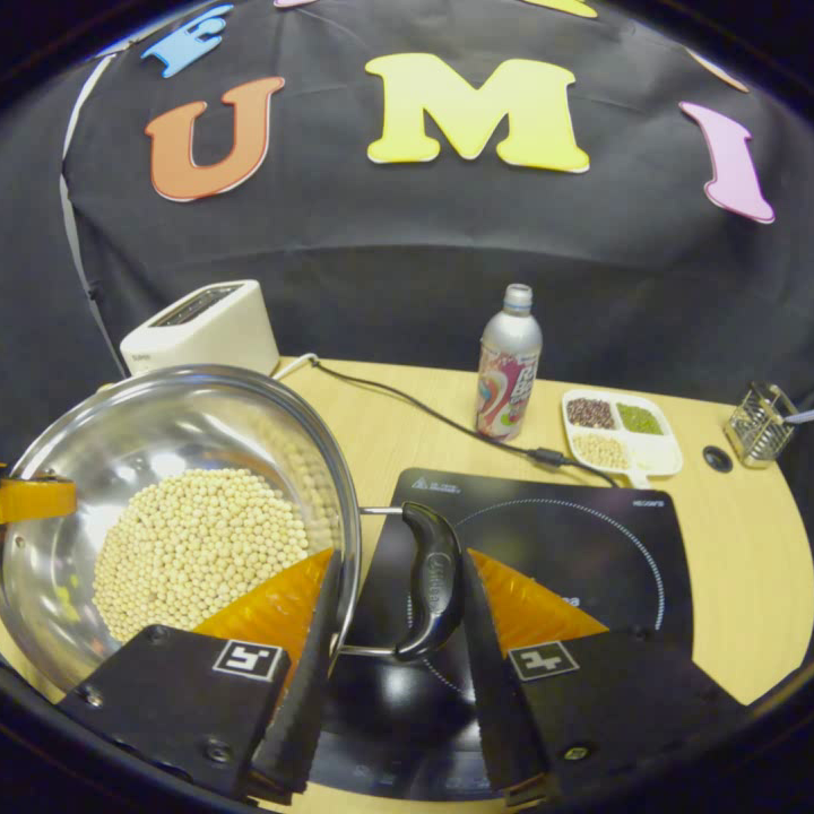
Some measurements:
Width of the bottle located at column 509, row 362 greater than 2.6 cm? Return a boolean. True
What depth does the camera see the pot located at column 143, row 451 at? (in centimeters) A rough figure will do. About 21 cm.
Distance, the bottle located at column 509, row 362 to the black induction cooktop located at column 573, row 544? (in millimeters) About 214 mm.
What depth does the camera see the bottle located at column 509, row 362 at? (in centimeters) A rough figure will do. About 36 cm.
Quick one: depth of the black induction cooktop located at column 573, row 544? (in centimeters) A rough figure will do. About 25 cm.
